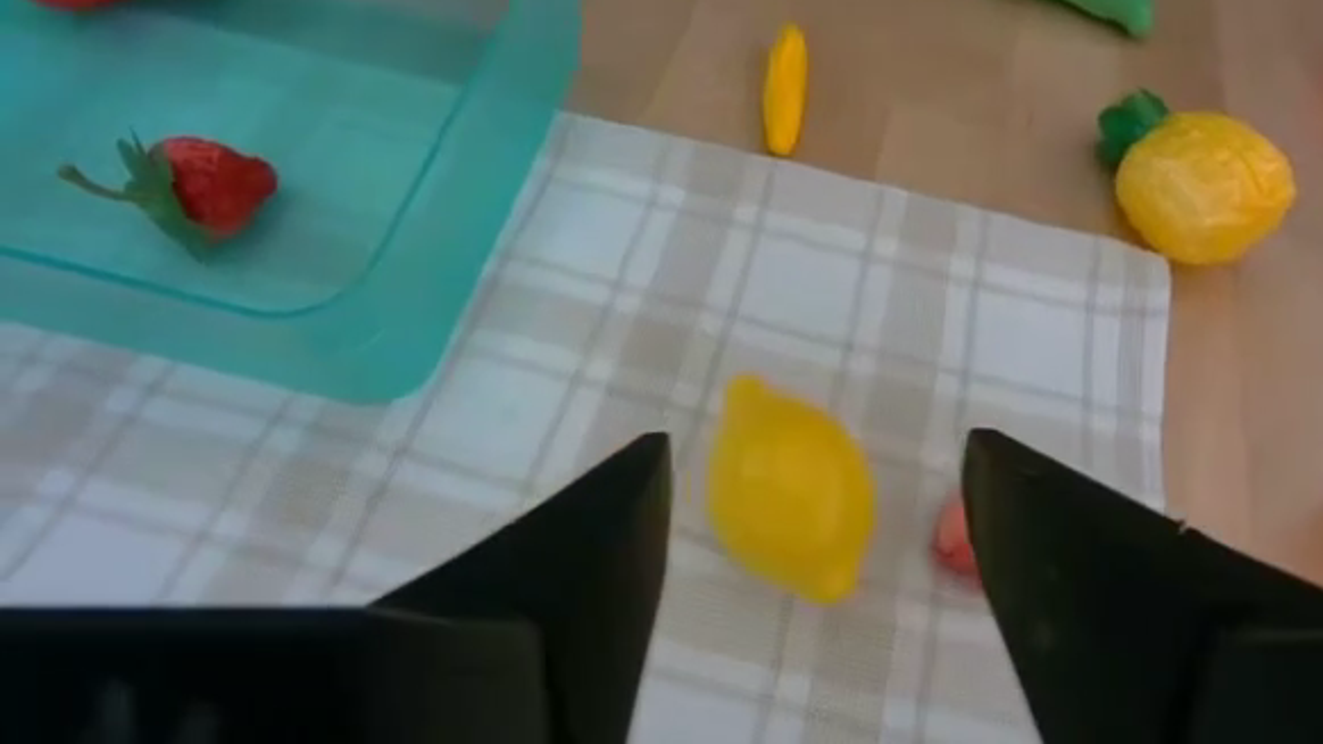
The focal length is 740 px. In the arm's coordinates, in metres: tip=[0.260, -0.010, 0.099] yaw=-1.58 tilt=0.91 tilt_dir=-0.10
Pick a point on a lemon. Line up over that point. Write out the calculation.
Lemon: pixel (789, 485)
Where the gripper would land: (725, 617)
Error right in the picture ≈ 0.012 m
Error up in the picture ≈ 0.024 m
Picture right, in the arm's axes = (cos(yaw), sin(yaw)) = (cos(-1.58), sin(-1.58)) = (-0.009, -1.000)
Picture up, in the arm's axes = (-sin(yaw), cos(yaw)) = (1.000, -0.009)
Move = error right × picture right + error up × picture up = 0.012 × (-0.009, -1.000) + 0.024 × (1.000, -0.009) = (0.024, -0.012) m
Target = tip + move = (0.260, -0.010) + (0.024, -0.012) = (0.284, -0.022) m
Distance to move = √(0.024² + (-0.012)²) = 0.027 m
Lined up before moving (within 0.02 m)? 0.027 ≥ 0.02, so no
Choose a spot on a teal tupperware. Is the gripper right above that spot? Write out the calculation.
Teal tupperware: pixel (367, 60)
Where the gripper would land: (725, 617)
Error right in the picture ≈ -0.142 m
Error up in the picture ≈ 0.200 m
Picture right, in the arm's axes = (cos(yaw), sin(yaw)) = (cos(-1.58), sin(-1.58)) = (-0.009, -1.000)
Picture up, in the arm's axes = (-sin(yaw), cos(yaw)) = (1.000, -0.009)
Move = error right × picture right + error up × picture up = -0.142 × (-0.009, -1.000) + 0.200 × (1.000, -0.009) = (0.201, 0.140) m
Target = tip + move = (0.260, -0.010) + (0.201, 0.140) = (0.461, 0.130) m
Distance to move = √(0.201² + 0.140²) = 0.245 m
Lined up (within 0.02 m)? 0.245 ≥ 0.02, so no
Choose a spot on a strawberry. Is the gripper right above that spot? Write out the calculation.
Strawberry: pixel (198, 187)
Where the gripper would land: (725, 617)
Error right in the picture ≈ -0.161 m
Error up in the picture ≈ 0.111 m
Picture right, in the arm's axes = (cos(yaw), sin(yaw)) = (cos(-1.58), sin(-1.58)) = (-0.009, -1.000)
Picture up, in the arm's axes = (-sin(yaw), cos(yaw)) = (1.000, -0.009)
Move = error right × picture right + error up × picture up = -0.161 × (-0.009, -1.000) + 0.111 × (1.000, -0.009) = (0.112, 0.160) m
Target = tip + move = (0.260, -0.010) + (0.112, 0.160) = (0.372, 0.150) m
Distance to move = √(0.112² + 0.160²) = 0.195 m
Lined up (within 0.02 m)? 0.195 ≥ 0.02, so no
